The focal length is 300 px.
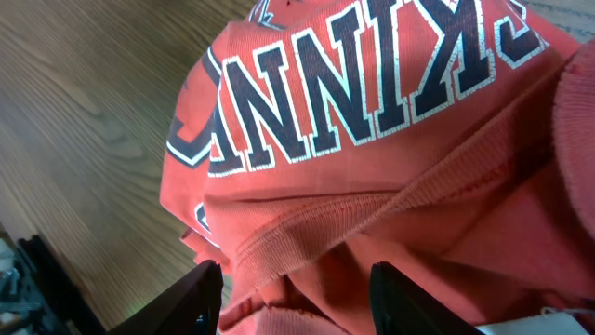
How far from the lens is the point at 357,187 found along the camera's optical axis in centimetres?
11.1

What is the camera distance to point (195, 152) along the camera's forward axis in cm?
14.5

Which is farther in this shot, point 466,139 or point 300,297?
point 300,297

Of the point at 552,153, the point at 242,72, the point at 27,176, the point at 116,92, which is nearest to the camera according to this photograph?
the point at 552,153

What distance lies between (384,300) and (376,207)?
0.109 ft

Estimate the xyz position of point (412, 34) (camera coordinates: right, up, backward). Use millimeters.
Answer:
(36, 41, -93)

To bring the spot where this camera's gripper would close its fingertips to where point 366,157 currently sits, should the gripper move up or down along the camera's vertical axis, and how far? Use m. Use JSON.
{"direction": "up", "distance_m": 0.038}

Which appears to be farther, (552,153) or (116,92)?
(116,92)

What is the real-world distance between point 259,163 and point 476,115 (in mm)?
78

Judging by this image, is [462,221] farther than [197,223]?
No

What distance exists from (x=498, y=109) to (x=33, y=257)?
460mm

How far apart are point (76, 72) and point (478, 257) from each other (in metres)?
0.349

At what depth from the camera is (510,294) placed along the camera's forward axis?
0.322ft

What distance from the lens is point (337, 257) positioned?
11.9 centimetres

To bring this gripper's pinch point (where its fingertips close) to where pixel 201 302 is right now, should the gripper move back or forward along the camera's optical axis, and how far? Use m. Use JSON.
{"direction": "back", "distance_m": 0.018}

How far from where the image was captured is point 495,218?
98mm

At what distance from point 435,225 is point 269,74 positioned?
80mm

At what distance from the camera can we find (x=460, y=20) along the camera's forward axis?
0.089 m

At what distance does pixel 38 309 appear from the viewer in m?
0.313

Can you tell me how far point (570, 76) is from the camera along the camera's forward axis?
81 mm

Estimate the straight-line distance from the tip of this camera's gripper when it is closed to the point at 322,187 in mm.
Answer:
36

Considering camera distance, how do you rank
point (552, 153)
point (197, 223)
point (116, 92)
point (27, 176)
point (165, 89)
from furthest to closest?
1. point (27, 176)
2. point (116, 92)
3. point (165, 89)
4. point (197, 223)
5. point (552, 153)

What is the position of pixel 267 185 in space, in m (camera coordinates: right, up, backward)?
(-0.011, -0.008, -0.124)

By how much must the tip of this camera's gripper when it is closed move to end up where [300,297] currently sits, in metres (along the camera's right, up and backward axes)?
(0.003, -0.021, -0.034)

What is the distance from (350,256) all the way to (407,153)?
0.151 ft

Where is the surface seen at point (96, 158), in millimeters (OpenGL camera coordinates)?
(-190, 7, -286)

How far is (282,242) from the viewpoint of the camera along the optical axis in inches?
4.61
